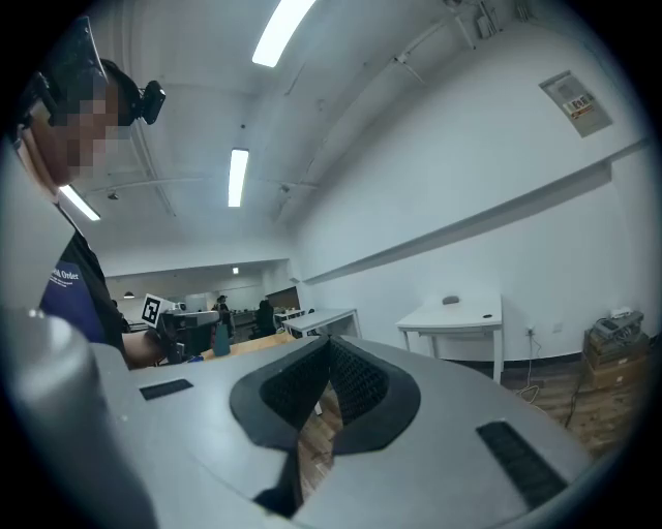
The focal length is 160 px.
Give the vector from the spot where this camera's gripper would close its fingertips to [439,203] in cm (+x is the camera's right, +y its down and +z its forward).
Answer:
(107.1, -63.3, 118.7)

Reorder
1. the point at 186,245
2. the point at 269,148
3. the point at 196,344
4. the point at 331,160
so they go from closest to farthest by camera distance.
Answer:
1. the point at 196,344
2. the point at 269,148
3. the point at 331,160
4. the point at 186,245

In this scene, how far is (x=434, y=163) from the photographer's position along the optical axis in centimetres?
124.4

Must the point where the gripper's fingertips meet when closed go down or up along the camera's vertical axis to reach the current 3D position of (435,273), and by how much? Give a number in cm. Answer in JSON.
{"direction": "down", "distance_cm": 7.4}

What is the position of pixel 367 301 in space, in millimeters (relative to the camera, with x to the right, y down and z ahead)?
(612, 645, 2480)

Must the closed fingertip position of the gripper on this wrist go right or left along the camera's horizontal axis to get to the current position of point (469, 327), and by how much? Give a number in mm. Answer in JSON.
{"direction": "right", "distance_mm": 948}

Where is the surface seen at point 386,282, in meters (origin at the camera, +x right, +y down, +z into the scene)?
(0.797, 0.294, 2.143)

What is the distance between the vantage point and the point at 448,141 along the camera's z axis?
106.9cm

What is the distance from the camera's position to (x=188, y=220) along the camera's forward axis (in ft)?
9.743

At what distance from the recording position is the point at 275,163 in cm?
243.4

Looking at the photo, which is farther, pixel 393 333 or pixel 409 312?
pixel 393 333

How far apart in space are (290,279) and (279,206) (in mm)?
1979

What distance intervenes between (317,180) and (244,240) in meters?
2.327

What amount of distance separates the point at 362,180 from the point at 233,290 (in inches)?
246.98

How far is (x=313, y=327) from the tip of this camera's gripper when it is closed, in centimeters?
226.6

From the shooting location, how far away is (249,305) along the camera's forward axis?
6102mm

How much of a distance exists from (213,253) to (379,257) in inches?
142.17

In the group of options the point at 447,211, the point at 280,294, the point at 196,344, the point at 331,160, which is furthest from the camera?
the point at 280,294

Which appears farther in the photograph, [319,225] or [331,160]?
[319,225]

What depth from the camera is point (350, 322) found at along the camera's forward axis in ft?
9.315

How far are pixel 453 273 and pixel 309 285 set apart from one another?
3.336m

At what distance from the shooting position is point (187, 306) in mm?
5319

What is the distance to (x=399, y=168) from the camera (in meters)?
1.576

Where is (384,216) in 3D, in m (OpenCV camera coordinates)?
(0.674, -0.573, 1.853)

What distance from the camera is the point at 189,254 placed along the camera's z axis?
287.6 cm

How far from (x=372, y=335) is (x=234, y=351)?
6.769ft

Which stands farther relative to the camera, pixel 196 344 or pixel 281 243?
pixel 281 243
